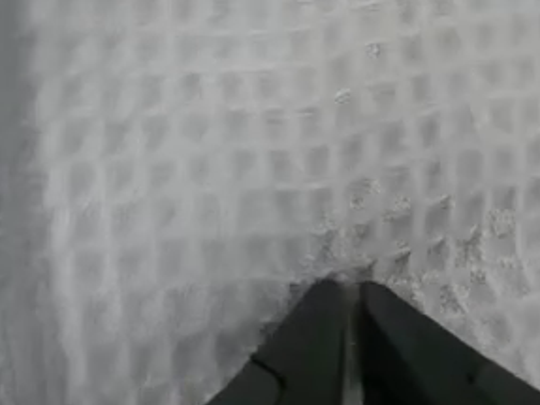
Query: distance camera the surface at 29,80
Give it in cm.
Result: 11.8
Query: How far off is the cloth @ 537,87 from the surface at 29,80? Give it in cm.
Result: 10.2
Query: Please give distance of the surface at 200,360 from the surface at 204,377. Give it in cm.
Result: 0.3
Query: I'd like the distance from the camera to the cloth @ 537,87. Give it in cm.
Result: 12.5
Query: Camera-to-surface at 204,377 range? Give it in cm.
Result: 11.4
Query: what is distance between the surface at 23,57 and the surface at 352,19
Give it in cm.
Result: 6.5
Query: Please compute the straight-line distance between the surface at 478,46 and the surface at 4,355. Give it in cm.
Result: 11.1
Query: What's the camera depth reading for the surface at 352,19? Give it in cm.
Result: 12.4
